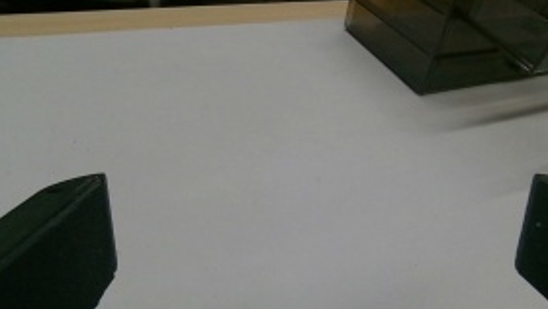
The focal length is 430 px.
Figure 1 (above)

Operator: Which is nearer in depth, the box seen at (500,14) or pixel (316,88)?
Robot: the box seen at (500,14)
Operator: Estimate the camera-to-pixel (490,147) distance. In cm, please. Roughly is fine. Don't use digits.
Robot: thirty-two centimetres
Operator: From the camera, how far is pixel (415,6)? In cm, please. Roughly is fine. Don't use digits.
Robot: thirty-five centimetres
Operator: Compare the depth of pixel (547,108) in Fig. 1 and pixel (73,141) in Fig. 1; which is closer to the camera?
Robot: pixel (73,141) in Fig. 1
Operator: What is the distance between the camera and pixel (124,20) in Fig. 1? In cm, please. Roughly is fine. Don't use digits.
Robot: forty-seven centimetres
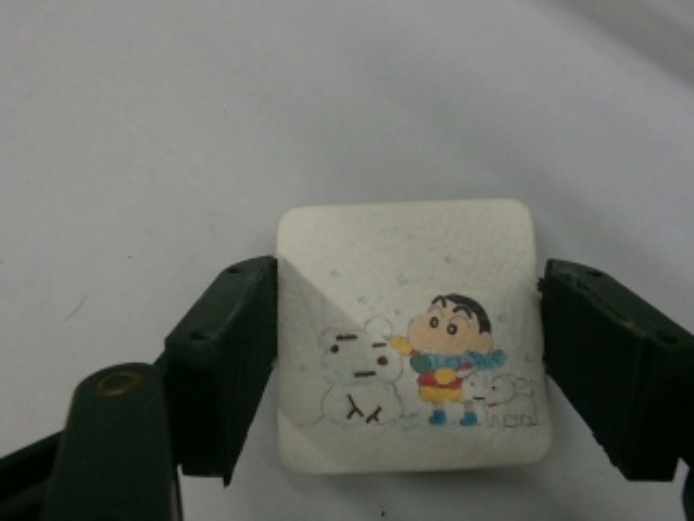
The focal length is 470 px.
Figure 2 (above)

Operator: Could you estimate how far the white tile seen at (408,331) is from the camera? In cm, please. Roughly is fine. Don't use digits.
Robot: nine centimetres
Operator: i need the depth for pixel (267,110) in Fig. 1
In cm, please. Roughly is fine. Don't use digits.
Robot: thirty-three centimetres
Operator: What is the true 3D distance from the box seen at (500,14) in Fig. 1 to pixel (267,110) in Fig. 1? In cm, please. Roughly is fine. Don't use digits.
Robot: eighteen centimetres
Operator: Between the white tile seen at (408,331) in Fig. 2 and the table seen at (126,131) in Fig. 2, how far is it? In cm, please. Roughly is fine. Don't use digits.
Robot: ten centimetres
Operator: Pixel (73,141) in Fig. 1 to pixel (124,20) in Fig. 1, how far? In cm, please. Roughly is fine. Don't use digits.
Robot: twenty-four centimetres
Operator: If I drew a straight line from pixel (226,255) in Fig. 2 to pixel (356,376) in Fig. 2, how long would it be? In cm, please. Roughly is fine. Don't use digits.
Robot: six centimetres
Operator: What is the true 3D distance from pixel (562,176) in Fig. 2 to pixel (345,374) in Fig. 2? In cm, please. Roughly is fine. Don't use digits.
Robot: eight centimetres
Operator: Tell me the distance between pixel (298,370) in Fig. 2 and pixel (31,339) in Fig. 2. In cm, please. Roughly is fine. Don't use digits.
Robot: eight centimetres
